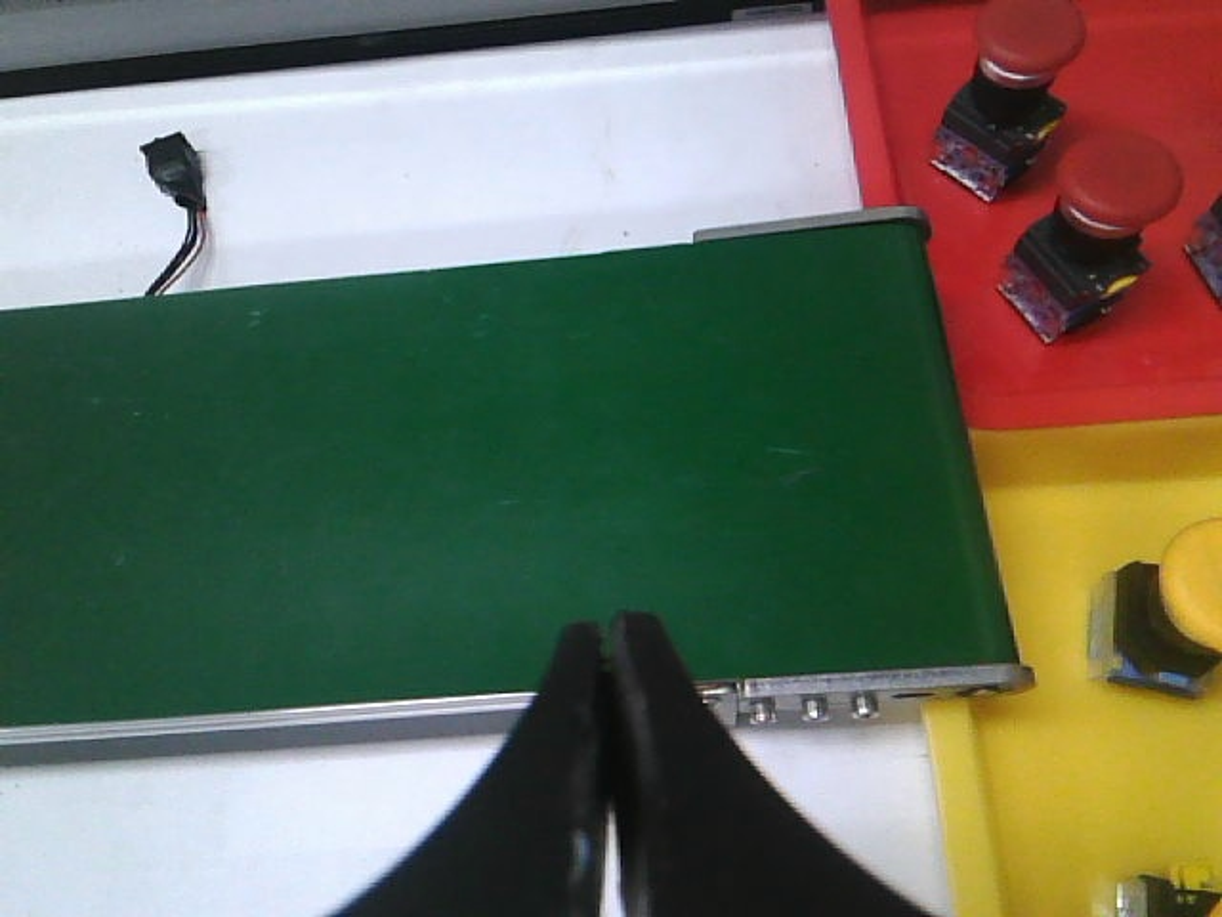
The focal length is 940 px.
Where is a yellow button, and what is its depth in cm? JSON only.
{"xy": [1190, 572], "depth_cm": 25.5}
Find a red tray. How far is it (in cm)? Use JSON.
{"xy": [1148, 71], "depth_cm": 42.1}
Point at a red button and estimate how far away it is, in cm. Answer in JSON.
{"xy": [1117, 176], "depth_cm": 30.9}
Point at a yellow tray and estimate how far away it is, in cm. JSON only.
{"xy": [1079, 782], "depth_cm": 30.5}
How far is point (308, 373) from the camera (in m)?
0.321
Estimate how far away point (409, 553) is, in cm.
29.1
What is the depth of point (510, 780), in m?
0.078
